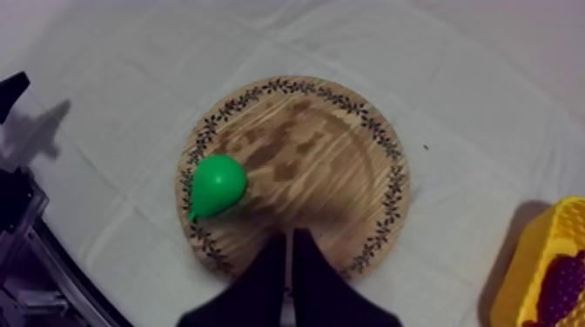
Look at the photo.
**Question:** How much jaw opening does the pear require? No need to be exact.
**Answer:** 65 mm

**Question:** In this image, which is closer: the board or the basket?
**Answer:** The basket

